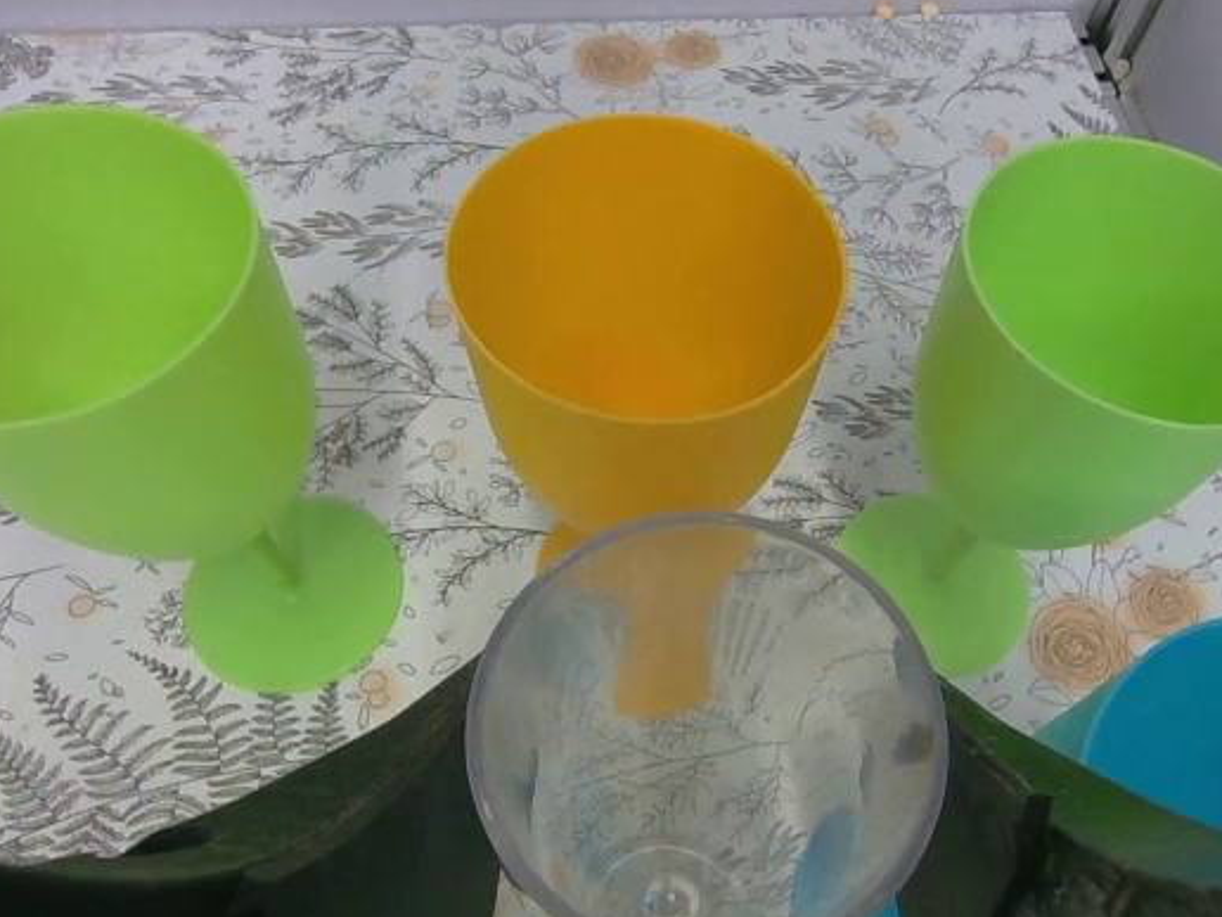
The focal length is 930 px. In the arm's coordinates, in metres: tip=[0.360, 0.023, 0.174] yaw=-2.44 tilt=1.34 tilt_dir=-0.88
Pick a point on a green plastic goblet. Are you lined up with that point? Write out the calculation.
Green plastic goblet: pixel (129, 396)
Where the gripper would land if it went straight down: (697, 676)
Offset right in the picture ~ -0.104 m
Offset up in the picture ~ 0.050 m
Picture right, in the arm's axes = (cos(yaw), sin(yaw)) = (cos(-2.44), sin(-2.44)) = (-0.764, -0.645)
Picture up, in the arm's axes = (-sin(yaw), cos(yaw)) = (0.645, -0.764)
Move = offset right * picture right + offset up * picture up = -0.104 * (-0.764, -0.645) + 0.050 * (0.645, -0.764) = (0.112, 0.029) m
Target = tip + move = (0.360, 0.023) + (0.112, 0.029) = (0.472, 0.052) m
Distance to move = sqrt(0.112**2 + 0.029**2) = 0.116 m
Lined up (within 0.02 m)? 0.116 >= 0.02, so no
